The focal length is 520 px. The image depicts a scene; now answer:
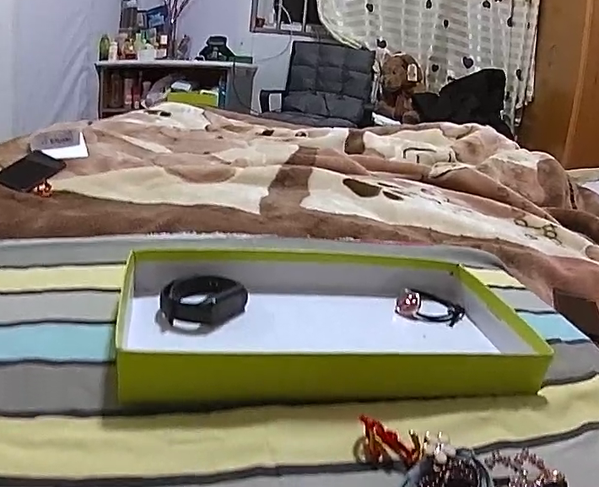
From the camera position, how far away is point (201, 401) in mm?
265

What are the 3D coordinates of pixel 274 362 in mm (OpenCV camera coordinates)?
(-13, 62, 265)

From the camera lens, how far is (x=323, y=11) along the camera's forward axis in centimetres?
257.7

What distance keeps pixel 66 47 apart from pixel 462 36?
1.97 m

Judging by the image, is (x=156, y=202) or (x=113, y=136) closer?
(x=156, y=202)

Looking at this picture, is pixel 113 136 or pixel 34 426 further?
pixel 113 136

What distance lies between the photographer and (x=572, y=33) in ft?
6.18

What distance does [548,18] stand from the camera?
7.214 ft

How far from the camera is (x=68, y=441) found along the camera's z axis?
8.74 inches

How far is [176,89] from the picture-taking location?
2.54 metres

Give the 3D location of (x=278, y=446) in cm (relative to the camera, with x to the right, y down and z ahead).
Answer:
(-0.9, 9.9, 24.2)

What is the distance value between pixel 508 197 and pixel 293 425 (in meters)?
1.07

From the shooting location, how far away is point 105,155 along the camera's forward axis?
1029 mm

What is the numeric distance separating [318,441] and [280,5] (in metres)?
2.90

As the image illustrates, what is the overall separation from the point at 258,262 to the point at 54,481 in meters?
0.24

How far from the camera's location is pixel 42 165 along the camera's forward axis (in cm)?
90.5

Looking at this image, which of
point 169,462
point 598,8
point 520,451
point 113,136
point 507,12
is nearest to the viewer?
point 169,462

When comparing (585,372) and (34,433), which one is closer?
(34,433)

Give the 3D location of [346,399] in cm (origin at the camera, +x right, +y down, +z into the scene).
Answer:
(2.8, 8.8, 28.6)

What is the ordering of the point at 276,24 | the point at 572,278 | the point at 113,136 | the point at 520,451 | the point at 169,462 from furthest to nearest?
the point at 276,24, the point at 113,136, the point at 572,278, the point at 520,451, the point at 169,462

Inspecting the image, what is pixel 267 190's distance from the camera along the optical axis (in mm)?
969

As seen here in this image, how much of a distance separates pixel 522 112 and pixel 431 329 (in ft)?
8.25

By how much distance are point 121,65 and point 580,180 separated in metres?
2.20
